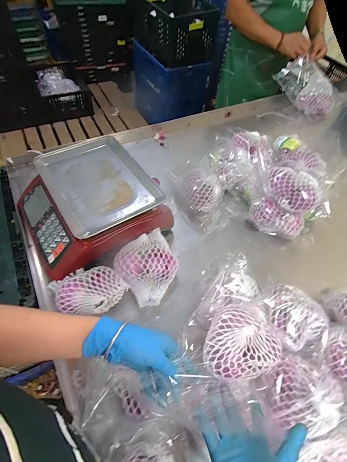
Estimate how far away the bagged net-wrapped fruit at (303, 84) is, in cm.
117.6
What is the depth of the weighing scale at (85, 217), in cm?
69.9
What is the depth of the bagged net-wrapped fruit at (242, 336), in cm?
47.4
